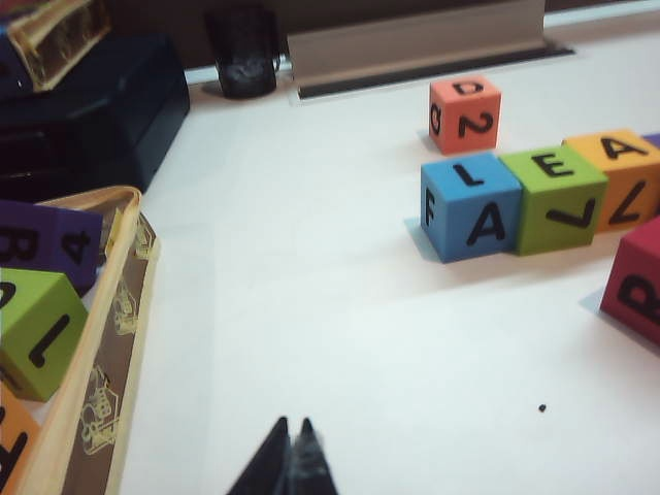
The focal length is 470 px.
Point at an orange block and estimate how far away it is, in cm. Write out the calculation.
Location: (464, 113)
Edges: (429, 115), (498, 115)
Apparent size = 498 − 429 = 69 px
True size ≈ 6.4 cm
Depth = focal length × true size ÷ apparent size = 470 × 6.4 ÷ 69 = 43.6 cm
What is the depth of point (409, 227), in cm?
35.3
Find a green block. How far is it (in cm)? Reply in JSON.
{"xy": [564, 188], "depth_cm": 28.5}
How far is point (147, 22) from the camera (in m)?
0.63
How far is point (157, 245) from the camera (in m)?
0.36
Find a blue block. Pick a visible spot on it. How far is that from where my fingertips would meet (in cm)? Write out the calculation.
Where the fingertips would meet: pixel (293, 436), depth ≈ 9.5 cm
Blue block: pixel (470, 193), depth ≈ 29.0 cm
Forward = object depth − fingertip depth = 29.0 − 9.5 = 19.5 cm
Right of the fingertips ≈ 9.1 cm
Down from the fingertips ≈ -7.2 cm
Total distance = √(forward² + right² + down²) = √(19.5² + 9.1² + (-7.2)²) = 22.7 cm
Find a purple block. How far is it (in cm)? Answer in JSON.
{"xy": [42, 237], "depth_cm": 28.6}
